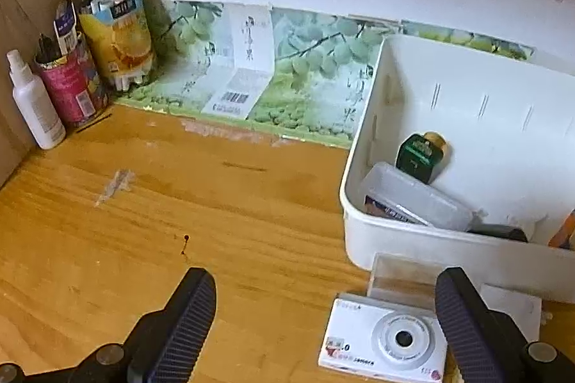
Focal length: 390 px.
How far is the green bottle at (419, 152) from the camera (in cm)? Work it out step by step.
Physical size ≈ 4.0 cm
Edge pixels: (402, 143), (440, 163)
Apparent size = √((440 - 402)² + (163 - 143)²) = 43 px
Depth = focal length · physical size / apparent size = 390 · 4.0 / 43 = 36.3 cm
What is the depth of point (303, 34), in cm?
44.3
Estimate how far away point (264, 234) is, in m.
0.337
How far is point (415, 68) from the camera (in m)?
0.419
